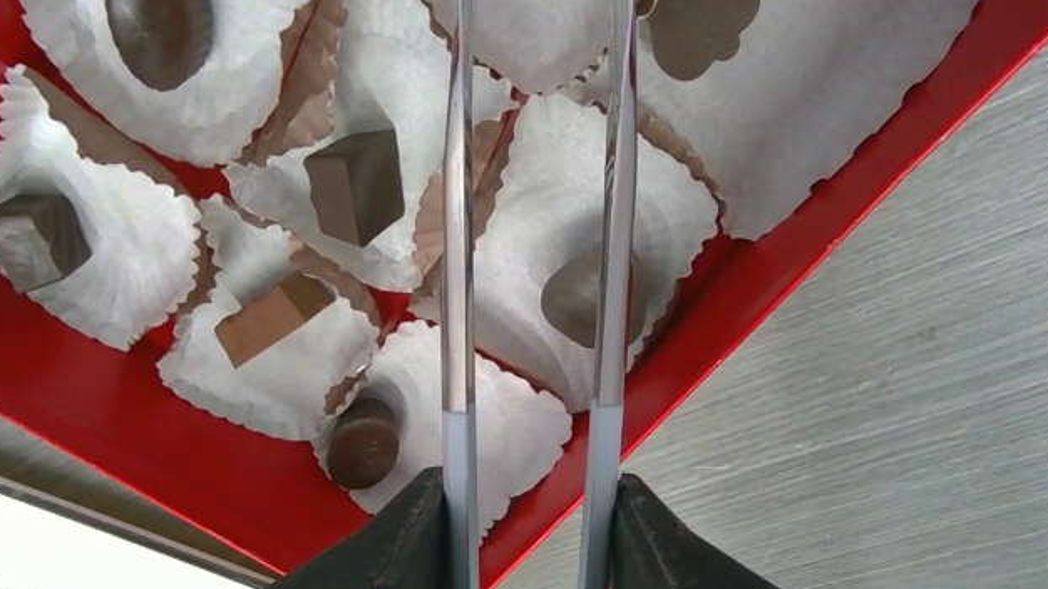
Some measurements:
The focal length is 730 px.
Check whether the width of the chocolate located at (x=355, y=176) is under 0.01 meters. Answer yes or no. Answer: No.
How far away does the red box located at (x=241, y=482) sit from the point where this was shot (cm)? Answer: 24.8 centimeters or so.
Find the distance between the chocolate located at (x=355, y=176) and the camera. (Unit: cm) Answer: 20.0 centimeters, roughly.
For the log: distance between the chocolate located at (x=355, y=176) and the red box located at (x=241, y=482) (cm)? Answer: Looks like 11.5 centimeters.
